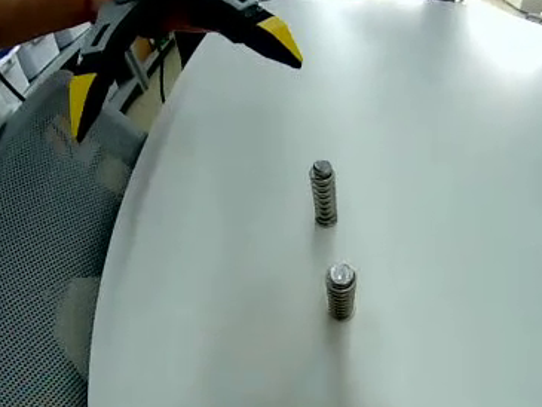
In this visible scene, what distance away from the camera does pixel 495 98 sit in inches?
11.89

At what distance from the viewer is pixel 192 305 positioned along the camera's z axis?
0.217 meters

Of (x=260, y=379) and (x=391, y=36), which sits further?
(x=391, y=36)

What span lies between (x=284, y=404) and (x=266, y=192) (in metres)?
0.164

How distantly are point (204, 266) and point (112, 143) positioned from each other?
21.1cm

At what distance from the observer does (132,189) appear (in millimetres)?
307

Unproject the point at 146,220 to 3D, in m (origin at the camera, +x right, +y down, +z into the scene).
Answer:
(-0.115, 0.011, 0.276)

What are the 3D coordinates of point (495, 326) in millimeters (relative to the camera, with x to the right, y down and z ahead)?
(150, 77, 160)

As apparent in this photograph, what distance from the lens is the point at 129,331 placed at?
0.214 meters

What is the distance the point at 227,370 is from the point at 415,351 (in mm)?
123

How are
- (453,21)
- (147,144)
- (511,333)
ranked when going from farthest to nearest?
(453,21) → (147,144) → (511,333)

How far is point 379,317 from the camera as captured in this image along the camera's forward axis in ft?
0.602

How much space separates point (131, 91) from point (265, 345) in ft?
7.017

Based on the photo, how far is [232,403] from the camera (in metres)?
0.169

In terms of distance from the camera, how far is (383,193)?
0.241m

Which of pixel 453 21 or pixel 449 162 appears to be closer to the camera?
pixel 449 162

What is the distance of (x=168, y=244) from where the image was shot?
254mm

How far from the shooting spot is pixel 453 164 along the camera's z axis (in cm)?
24.8

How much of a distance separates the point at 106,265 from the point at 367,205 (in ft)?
0.764

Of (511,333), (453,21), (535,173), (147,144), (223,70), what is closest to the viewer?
(511,333)

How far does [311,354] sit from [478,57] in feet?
1.551

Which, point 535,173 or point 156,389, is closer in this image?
point 156,389

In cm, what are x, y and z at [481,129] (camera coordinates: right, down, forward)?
(21.1, -9.0, 27.1)
